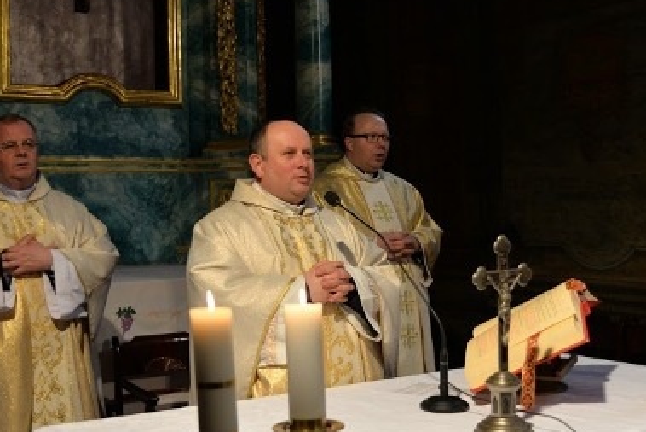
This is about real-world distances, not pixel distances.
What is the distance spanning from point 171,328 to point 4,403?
1.89 metres

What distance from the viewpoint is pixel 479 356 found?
8.97 feet

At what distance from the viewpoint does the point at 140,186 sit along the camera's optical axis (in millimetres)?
6910

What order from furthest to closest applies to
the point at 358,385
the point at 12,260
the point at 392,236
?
1. the point at 392,236
2. the point at 12,260
3. the point at 358,385

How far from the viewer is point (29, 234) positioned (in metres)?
4.15

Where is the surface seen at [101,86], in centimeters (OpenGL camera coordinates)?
(-144, 84, -674)

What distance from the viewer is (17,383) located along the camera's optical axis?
4000 mm

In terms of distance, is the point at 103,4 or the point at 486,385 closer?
the point at 486,385

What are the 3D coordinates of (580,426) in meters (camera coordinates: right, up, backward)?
(0.60, -0.49, -2.42)

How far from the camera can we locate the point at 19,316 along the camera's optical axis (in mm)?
4051

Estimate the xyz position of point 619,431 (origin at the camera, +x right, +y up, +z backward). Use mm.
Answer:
(677, -491, -2370)

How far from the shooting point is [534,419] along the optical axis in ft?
8.20

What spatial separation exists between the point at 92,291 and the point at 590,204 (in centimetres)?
394

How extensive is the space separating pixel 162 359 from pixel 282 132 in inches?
64.1

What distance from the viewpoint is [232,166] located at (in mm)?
6871

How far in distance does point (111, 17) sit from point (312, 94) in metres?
1.44

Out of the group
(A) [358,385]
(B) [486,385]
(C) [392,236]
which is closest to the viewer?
(B) [486,385]

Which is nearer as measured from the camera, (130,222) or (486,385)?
(486,385)

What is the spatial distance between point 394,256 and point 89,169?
9.02 feet

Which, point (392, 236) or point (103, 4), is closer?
point (392, 236)

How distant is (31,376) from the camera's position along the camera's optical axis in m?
4.05

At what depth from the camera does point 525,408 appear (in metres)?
2.57

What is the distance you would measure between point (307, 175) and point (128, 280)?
97.6 inches
